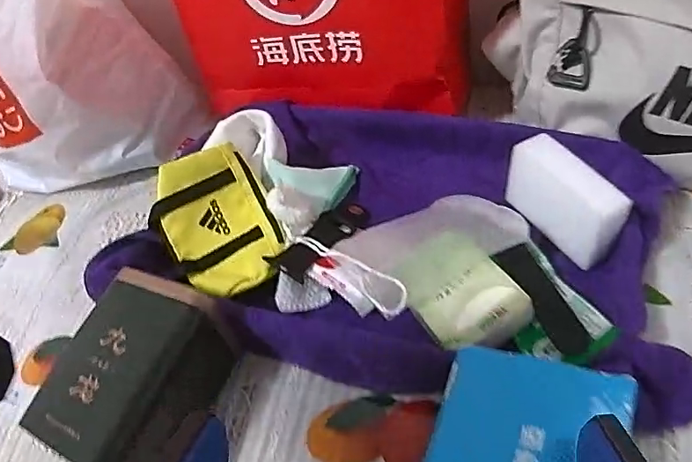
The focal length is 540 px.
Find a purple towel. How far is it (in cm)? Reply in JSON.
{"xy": [418, 154], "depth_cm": 42.4}
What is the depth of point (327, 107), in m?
0.433
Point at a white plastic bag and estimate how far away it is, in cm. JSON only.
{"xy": [39, 31], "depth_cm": 31.7}
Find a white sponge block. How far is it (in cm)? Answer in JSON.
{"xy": [567, 197], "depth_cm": 32.0}
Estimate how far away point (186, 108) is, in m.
0.464
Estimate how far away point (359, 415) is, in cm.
29.7
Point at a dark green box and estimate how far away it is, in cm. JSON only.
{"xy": [123, 383], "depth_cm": 25.0}
